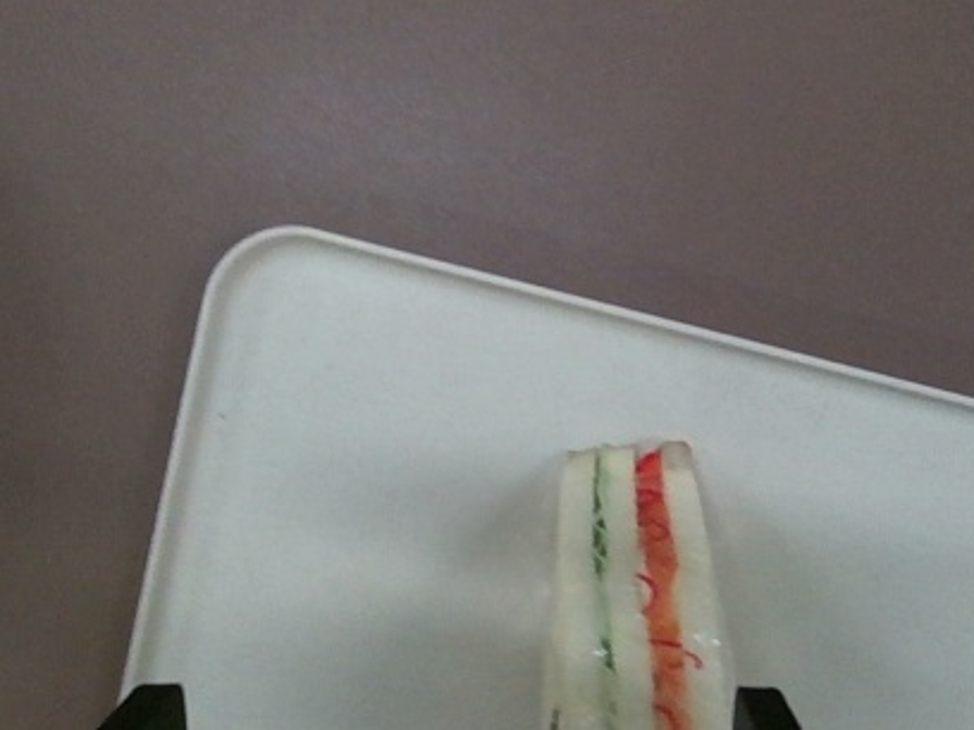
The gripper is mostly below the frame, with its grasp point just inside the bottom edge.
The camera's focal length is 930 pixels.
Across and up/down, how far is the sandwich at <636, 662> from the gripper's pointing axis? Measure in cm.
Right by 4.3 cm, then down by 4.6 cm.
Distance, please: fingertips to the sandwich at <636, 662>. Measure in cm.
13.1 cm.
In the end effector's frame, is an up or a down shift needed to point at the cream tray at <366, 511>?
Down.
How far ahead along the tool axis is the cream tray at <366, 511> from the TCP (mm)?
189 mm.
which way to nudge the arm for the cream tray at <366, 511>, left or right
Left.
